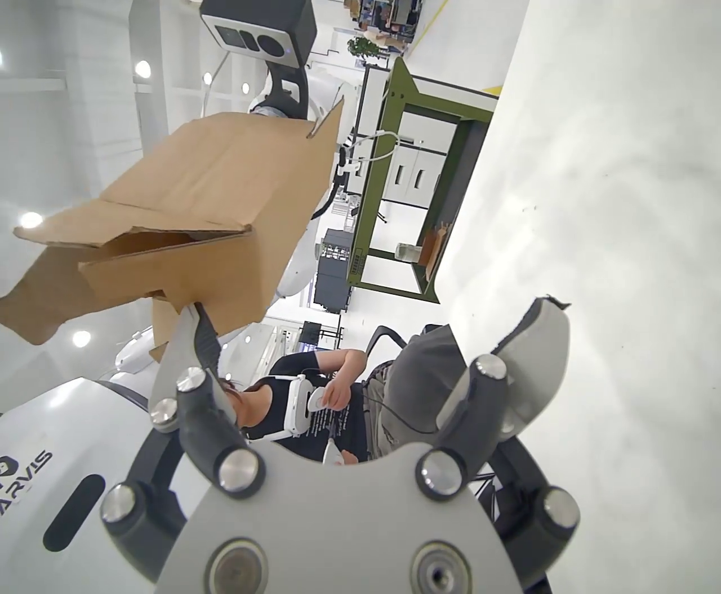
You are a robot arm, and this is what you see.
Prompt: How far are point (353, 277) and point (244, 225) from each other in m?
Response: Looks like 0.884 m.

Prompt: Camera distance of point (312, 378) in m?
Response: 0.852 m from the camera.

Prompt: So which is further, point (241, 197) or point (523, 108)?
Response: Point (523, 108), I'd say.

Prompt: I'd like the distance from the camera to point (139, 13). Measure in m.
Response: It's 3.176 m away.

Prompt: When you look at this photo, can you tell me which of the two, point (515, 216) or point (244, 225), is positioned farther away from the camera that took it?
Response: It would be point (515, 216).

